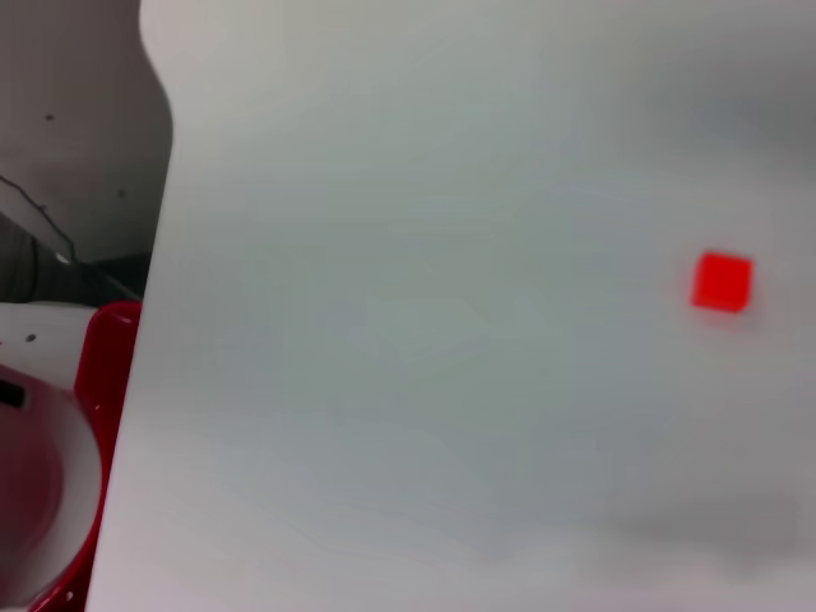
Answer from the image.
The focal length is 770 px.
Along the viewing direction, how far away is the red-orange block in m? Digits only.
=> 0.261
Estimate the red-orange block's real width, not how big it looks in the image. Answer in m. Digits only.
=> 0.019
